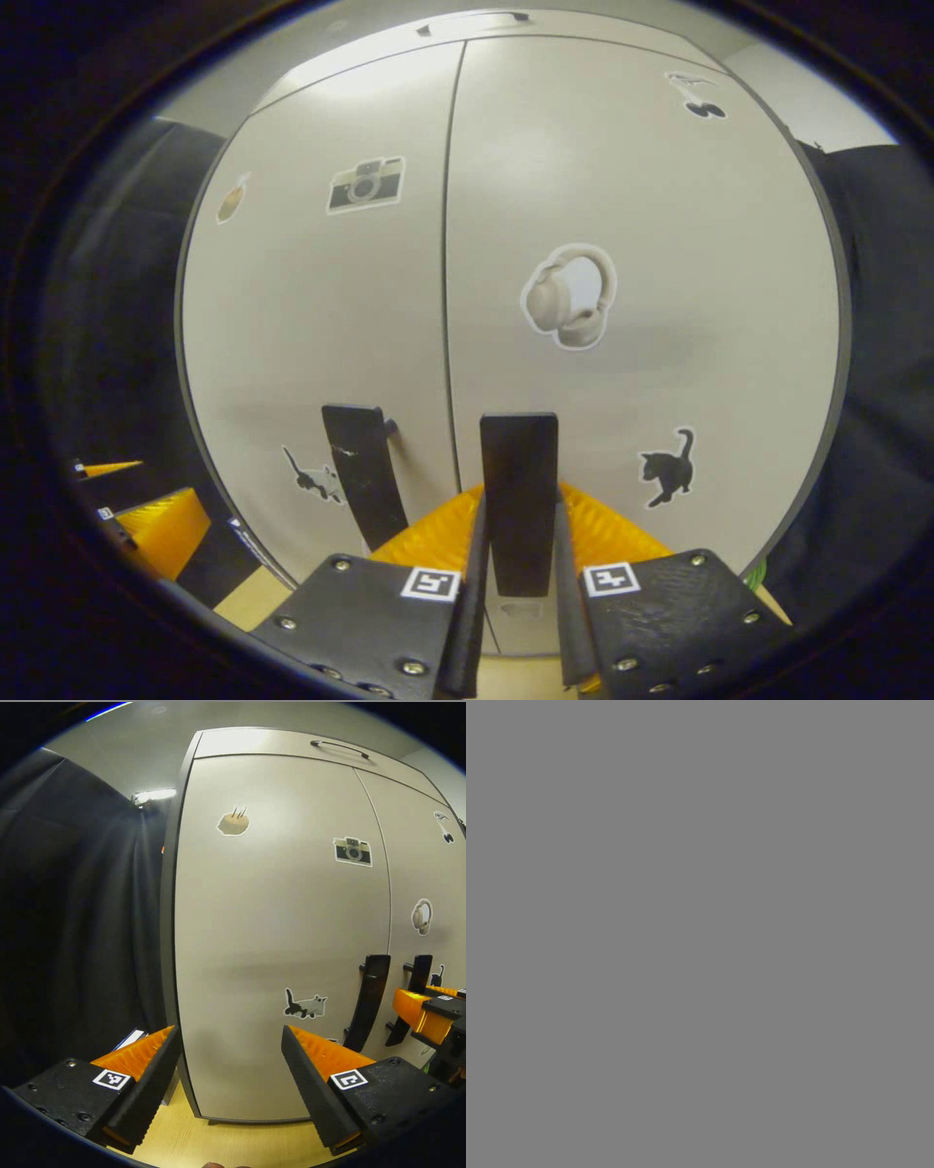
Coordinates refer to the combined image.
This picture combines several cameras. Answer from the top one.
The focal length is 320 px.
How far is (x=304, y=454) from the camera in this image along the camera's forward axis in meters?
0.17

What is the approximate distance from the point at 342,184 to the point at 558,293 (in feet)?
0.46

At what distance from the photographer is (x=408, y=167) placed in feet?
0.45

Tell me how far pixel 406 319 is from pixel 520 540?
129 millimetres

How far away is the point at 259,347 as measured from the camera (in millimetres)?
165

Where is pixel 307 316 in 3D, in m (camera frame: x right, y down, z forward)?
(-0.089, -0.022, 0.155)

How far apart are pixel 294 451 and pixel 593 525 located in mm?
176

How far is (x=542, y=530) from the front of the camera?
4.54 inches

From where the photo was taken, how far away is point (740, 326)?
10.9 cm

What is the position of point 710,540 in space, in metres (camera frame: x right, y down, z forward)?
(0.154, 0.146, 0.119)

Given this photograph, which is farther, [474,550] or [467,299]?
[467,299]

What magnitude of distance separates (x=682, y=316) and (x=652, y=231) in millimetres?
47

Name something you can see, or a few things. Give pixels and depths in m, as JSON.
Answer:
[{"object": "black cat sticker", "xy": [669, 469], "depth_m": 0.124}, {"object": "cabinet", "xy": [514, 291], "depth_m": 0.133}, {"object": "headphone sticker", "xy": [570, 294], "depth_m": 0.128}]

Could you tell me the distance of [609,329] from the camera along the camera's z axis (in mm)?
125

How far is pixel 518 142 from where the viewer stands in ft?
0.41

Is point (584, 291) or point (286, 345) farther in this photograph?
point (286, 345)

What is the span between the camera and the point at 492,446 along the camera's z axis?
4.51 inches
